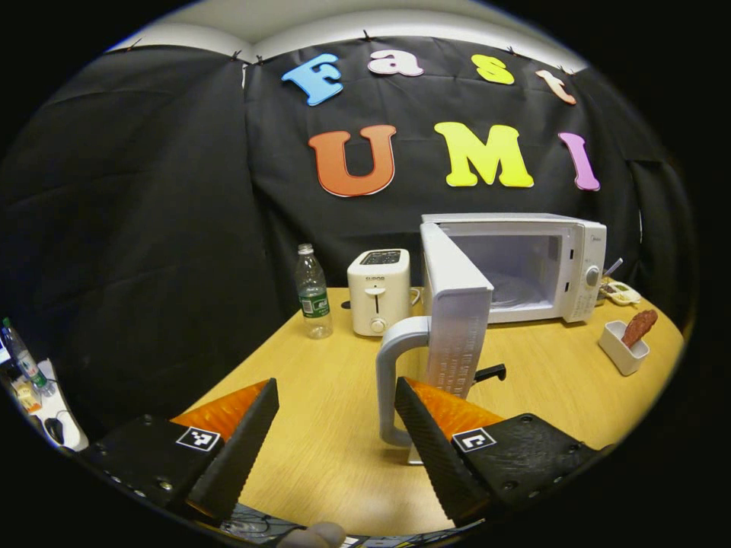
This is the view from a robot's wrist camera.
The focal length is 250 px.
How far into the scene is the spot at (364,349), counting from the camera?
16.8 inches

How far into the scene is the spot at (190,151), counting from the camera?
20.4 inches

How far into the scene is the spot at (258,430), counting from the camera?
3.6 inches

